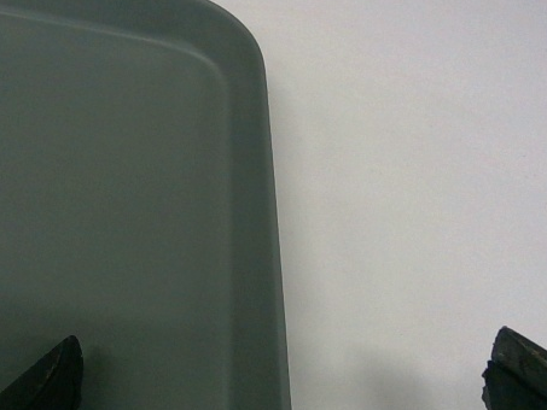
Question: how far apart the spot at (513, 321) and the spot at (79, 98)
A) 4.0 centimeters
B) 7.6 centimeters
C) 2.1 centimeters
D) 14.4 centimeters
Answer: D

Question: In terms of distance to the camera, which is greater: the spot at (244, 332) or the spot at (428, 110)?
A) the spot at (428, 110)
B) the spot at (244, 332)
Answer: A

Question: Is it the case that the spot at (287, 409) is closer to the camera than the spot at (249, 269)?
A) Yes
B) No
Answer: A

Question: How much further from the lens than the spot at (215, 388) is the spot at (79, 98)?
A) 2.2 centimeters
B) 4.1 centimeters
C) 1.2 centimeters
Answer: B

